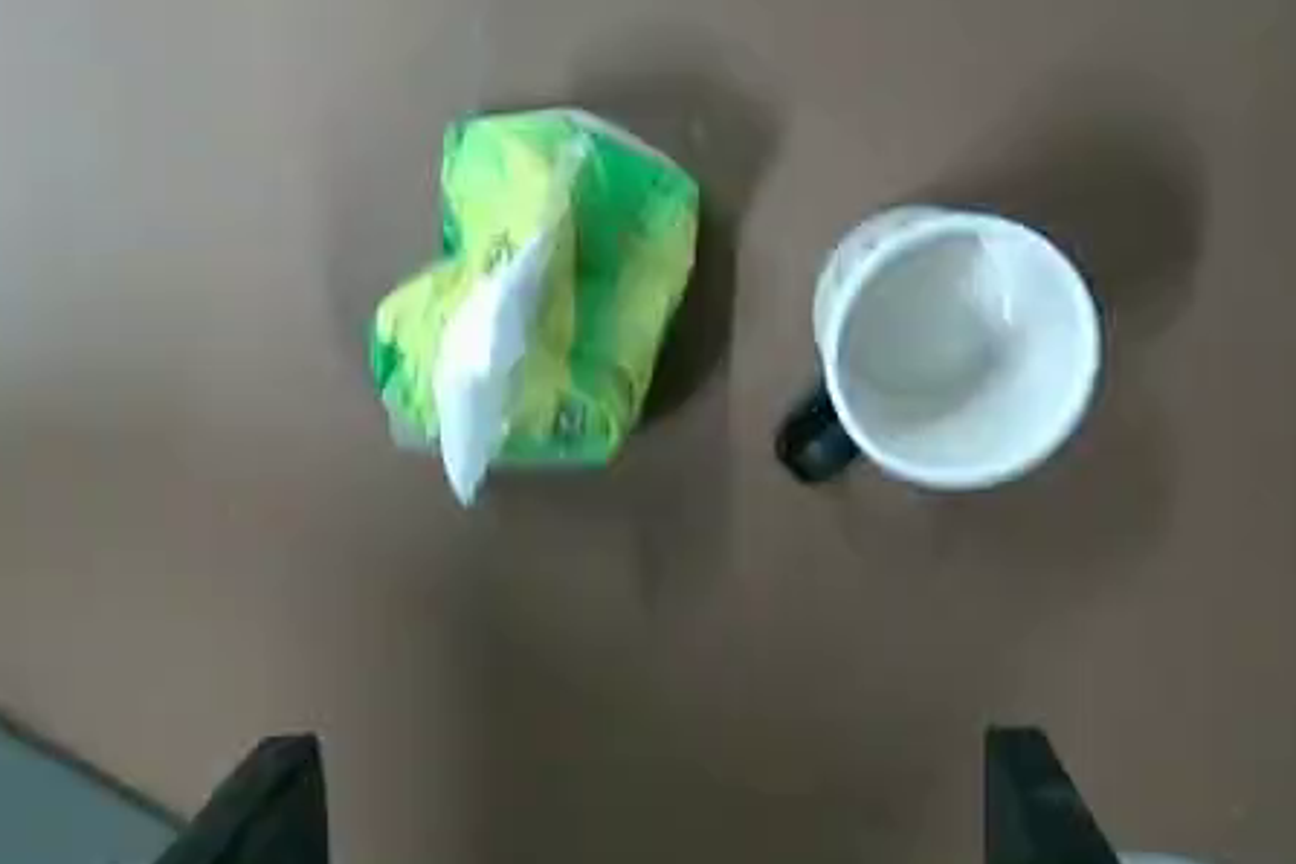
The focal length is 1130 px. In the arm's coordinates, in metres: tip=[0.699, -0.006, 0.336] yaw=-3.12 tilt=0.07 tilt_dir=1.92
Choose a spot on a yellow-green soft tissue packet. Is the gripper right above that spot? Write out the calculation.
Yellow-green soft tissue packet: at (540, 291)
Where the gripper would land: (689, 335)
Error right in the picture ≈ -0.050 m
Error up in the picture ≈ 0.030 m
Picture right, in the arm's axes = (cos(yaw), sin(yaw)) = (cos(-3.12), sin(-3.12)) = (-1.000, -0.022)
Picture up, in the arm's axes = (-sin(yaw), cos(yaw)) = (0.022, -1.000)
Move = error right · picture right + error up · picture up = -0.050 · (-1.000, -0.022) + 0.030 · (0.022, -1.000) = (0.051, -0.029) m
New position = tip + move = (0.699, -0.006) + (0.051, -0.029) = (0.750, -0.035) m
Distance to move = √(0.051² + (-0.029)²) = 0.059 m
Lined up (within 0.02 m)? 0.059 ≥ 0.02, so no
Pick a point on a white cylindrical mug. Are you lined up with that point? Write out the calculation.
White cylindrical mug: at (955, 349)
Where the gripper would land: (689, 335)
Error right in the picture ≈ 0.112 m
Error up in the picture ≈ -0.006 m
Picture right, in the arm's axes = (cos(yaw), sin(yaw)) = (cos(-3.12), sin(-3.12)) = (-1.000, -0.022)
Picture up, in the arm's axes = (-sin(yaw), cos(yaw)) = (0.022, -1.000)
Move = error right · picture right + error up · picture up = 0.112 · (-1.000, -0.022) + (-0.006) · (0.022, -1.000) = (-0.112, 0.004) m
New position = tip + move = (0.699, -0.006) + (-0.112, 0.004) = (0.587, -0.002) m
Distance to move = √((-0.112)² + 0.004²) = 0.112 m
Lined up (within 0.02 m)? 0.112 ≥ 0.02, so no
